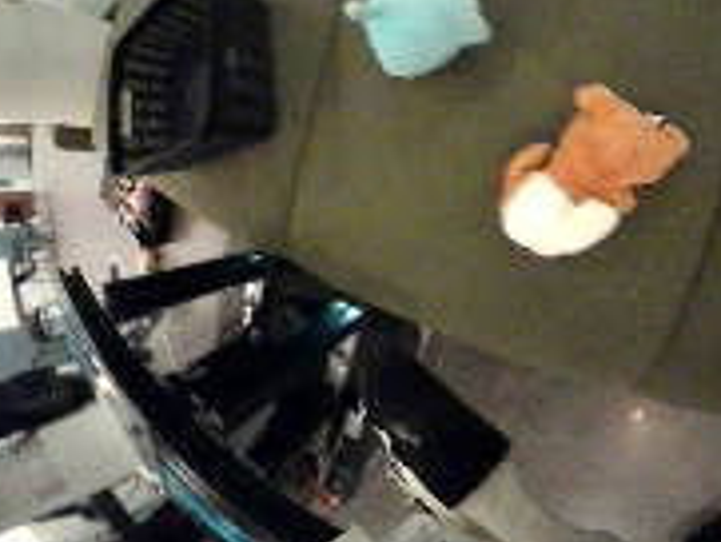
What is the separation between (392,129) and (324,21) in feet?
0.70

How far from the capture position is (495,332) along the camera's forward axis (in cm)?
36.3

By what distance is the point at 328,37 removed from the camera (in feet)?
1.16

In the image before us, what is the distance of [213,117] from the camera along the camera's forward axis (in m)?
0.31

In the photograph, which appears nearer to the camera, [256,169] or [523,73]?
[523,73]

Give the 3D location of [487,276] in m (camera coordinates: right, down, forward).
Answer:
(0.153, 0.012, 0.347)

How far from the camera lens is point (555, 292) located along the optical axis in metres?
0.32

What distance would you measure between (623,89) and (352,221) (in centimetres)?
38.1

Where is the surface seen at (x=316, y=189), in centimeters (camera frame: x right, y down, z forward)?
(-6.6, -11.8, 42.7)

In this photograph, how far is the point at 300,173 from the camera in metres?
0.43

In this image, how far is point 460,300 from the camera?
37.2 cm

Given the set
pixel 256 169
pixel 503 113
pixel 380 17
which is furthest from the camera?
pixel 256 169

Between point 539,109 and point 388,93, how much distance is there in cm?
19.0

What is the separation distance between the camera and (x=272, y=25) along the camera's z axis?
1.264 ft

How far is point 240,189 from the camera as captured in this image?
501 millimetres

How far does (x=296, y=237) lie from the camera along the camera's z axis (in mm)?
473

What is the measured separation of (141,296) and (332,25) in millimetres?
499

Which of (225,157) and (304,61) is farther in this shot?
(225,157)

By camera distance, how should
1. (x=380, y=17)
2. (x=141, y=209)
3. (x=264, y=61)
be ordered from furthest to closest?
(x=141, y=209) → (x=264, y=61) → (x=380, y=17)

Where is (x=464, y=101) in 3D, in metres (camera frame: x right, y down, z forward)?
(0.122, -0.195, 0.300)

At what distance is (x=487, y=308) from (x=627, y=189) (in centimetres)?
21.1

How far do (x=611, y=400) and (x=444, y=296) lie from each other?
2.533ft

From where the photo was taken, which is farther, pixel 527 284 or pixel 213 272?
pixel 213 272
